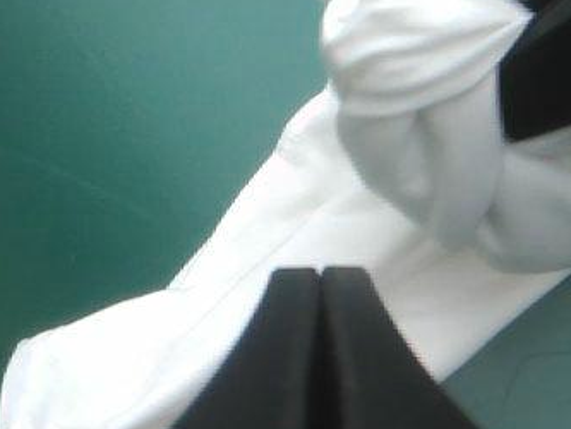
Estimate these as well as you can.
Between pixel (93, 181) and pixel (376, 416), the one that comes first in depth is pixel (376, 416).
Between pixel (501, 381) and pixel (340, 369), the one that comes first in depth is pixel (340, 369).
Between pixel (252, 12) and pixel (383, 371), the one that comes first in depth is pixel (383, 371).
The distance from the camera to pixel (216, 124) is 443 mm.
